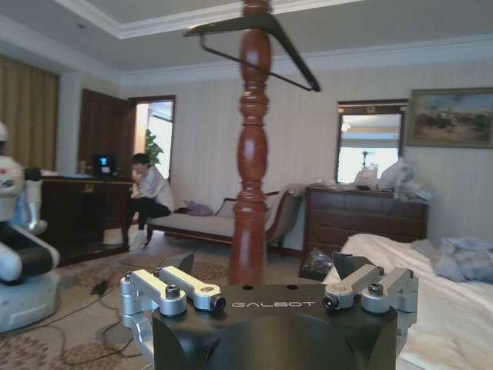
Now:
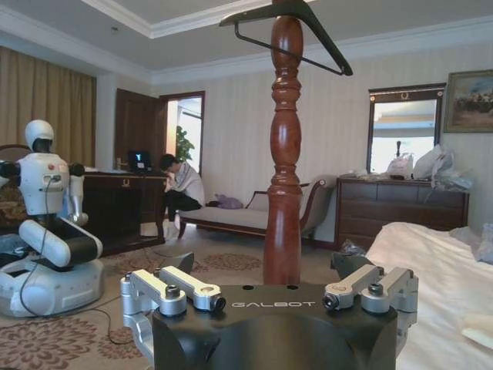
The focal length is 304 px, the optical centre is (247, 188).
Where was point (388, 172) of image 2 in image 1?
[355, 182]
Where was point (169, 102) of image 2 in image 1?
[139, 105]
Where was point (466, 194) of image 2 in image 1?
[426, 206]
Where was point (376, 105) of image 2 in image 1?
[344, 116]
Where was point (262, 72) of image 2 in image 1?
[233, 80]
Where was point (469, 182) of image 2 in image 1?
[429, 194]
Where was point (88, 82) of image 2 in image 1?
[51, 79]
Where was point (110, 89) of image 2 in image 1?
[75, 89]
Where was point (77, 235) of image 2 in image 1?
[30, 245]
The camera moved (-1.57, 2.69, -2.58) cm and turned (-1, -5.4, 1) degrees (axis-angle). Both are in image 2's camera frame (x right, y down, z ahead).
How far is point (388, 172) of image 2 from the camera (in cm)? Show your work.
Same point in image 1: (355, 182)
Lens distortion: small
With the camera's turn undone = (355, 182) rotated by (1, 5.4, -1) degrees = (388, 174)
Disparity in y = 174 − 172 = 2 px, too small to triangulate
Depth ≈ 305.7 cm
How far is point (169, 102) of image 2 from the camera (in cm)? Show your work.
Same point in image 1: (139, 105)
Lens distortion: small
With the camera's turn undone = (139, 105) rotated by (1, 5.4, -1) degrees = (168, 103)
Disparity in x = 168 − 169 = -1 px, too small to triangulate
Depth ≈ 488.8 cm
